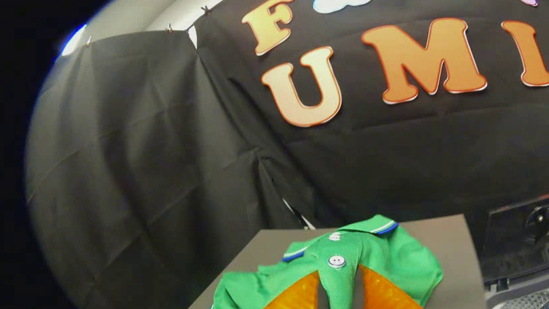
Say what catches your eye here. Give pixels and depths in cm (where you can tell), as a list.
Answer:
- white button [336, 260]
- grey worktop [456, 246]: 16.2 cm
- green shirt [401, 259]

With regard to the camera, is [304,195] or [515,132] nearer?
[515,132]

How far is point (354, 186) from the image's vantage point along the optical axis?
85.0cm

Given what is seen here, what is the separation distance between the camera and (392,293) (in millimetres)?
78

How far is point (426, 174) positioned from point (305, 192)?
55.2cm

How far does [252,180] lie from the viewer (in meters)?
0.934

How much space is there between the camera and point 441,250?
0.172 metres

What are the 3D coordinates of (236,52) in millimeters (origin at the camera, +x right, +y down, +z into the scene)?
(-216, -531, 877)

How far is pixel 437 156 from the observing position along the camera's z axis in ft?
1.989

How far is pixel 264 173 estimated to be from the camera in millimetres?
974

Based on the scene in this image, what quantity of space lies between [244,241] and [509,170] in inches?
45.20

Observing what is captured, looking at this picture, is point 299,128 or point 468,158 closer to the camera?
point 468,158

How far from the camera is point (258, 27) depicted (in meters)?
0.779

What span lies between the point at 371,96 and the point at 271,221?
748 mm

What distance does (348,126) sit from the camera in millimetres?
764

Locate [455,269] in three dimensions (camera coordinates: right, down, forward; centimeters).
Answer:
(18.0, 14.0, 13.3)

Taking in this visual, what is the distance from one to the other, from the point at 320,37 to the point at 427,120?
0.528 m

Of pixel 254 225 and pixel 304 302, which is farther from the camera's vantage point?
pixel 254 225
